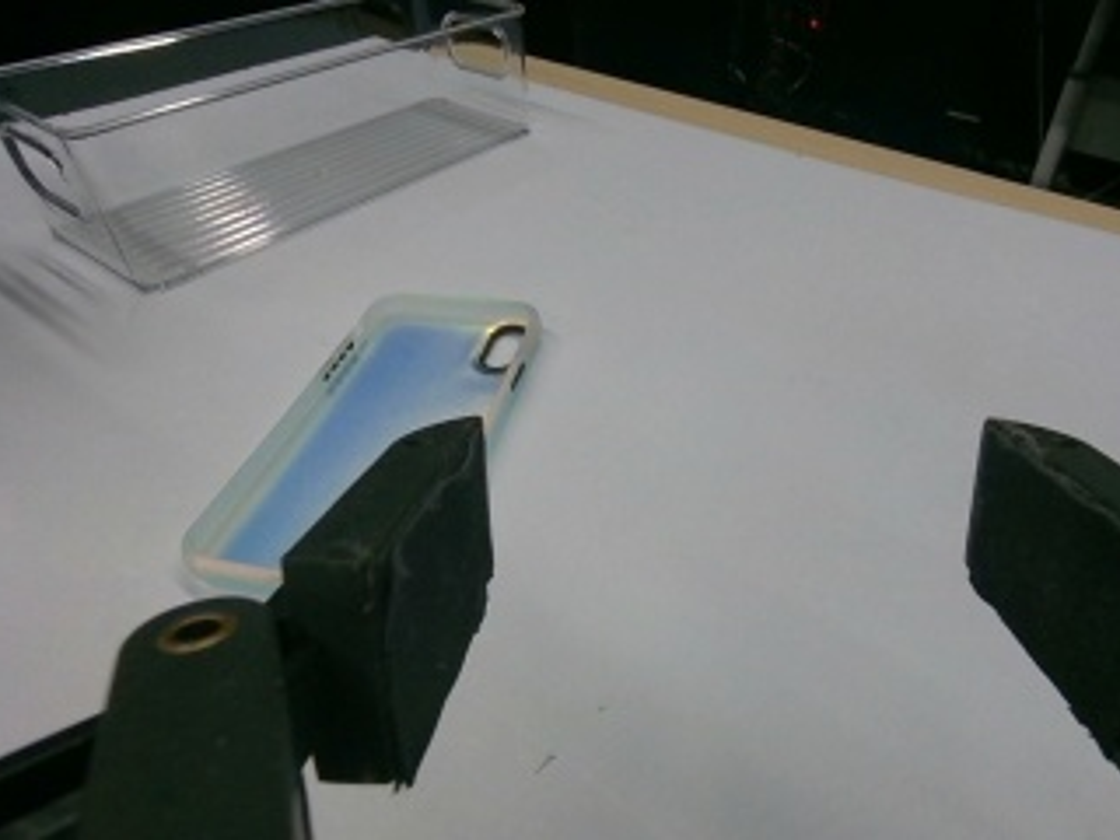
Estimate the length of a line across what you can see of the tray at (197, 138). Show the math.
Real span ≈ 25.9 cm
Edge pixels: (30, 188), (524, 87)
Apparent span = sqrt((524 - 30)^2 + (188 - 87)^2) = 504 px
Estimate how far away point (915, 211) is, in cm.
41.5
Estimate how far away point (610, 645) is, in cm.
21.1
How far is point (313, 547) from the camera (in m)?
0.07
